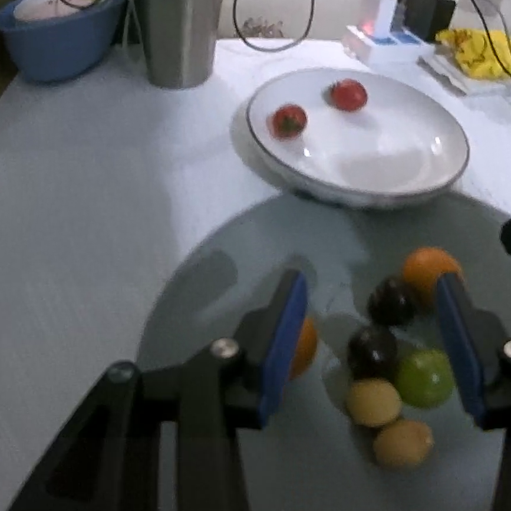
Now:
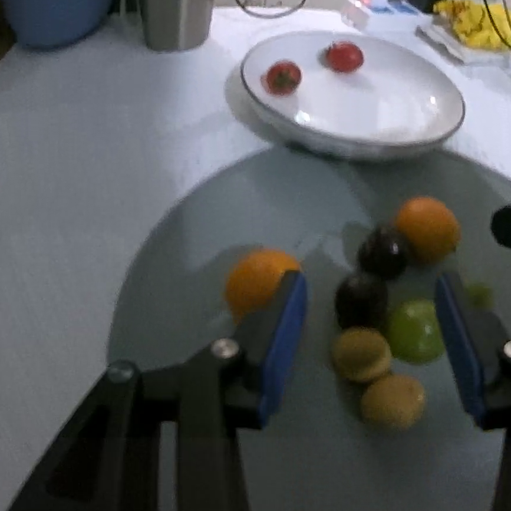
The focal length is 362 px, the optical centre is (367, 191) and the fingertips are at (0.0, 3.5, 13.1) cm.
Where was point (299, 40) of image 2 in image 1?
[303, 79]
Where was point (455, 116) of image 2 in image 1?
[460, 157]
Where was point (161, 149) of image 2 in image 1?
[169, 195]
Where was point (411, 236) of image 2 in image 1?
[419, 287]
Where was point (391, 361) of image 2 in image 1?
[401, 407]
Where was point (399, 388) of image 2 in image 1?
[408, 432]
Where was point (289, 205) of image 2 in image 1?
[299, 255]
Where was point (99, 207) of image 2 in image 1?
[111, 256]
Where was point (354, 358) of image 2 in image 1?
[366, 404]
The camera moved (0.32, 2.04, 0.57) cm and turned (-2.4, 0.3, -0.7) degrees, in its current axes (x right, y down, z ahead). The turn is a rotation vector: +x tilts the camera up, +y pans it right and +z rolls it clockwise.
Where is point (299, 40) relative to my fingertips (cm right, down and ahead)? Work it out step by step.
Match in image 1: (303, 79)
Lens distortion: too large to triangulate
Depth by eye ~ 30.7 cm
Right of the camera ~ -6.2 cm
Down from the camera ~ -13.8 cm
From the fingertips = (right, down, depth) - fingertips = (-6.2, -13.8, 30.7) - (0.0, 3.5, 13.1) = (-6.2, -17.3, 17.6) cm
Would the fingertips close on that exact spot? no
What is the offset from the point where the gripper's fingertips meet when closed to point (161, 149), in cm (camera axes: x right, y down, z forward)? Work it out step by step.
Match in image 1: (169, 195)
Lens distortion: too large to triangulate
Depth by eye ~ 20.9 cm
Right of the camera ~ -13.6 cm
Down from the camera ~ -2.7 cm
From the fingertips = (right, down, depth) - fingertips = (-13.6, -2.7, 20.9) - (0.0, 3.5, 13.1) = (-13.6, -6.2, 7.8) cm
Would the fingertips close on that exact spot? no
